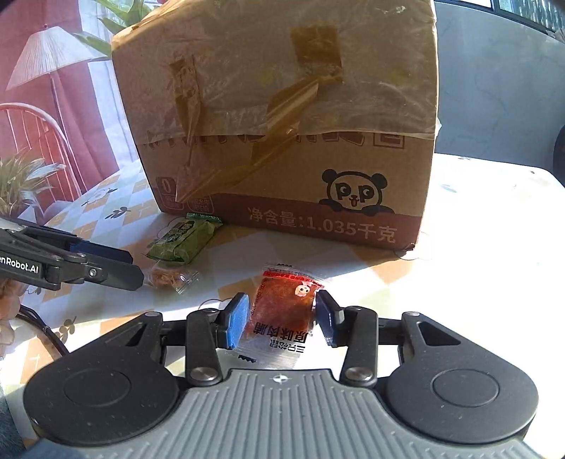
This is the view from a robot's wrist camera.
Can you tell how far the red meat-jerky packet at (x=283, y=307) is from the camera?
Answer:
Approx. 14.1 centimeters.
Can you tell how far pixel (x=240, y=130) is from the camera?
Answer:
Approx. 18.7 centimeters.
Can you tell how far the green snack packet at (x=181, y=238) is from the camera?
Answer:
Approx. 22.5 centimeters.
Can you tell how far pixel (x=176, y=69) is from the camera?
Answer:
Approx. 17.4 centimeters.
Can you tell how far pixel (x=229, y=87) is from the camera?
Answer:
Approx. 16.9 centimeters.
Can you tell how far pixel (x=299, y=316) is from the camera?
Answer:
Approx. 13.6 centimeters.
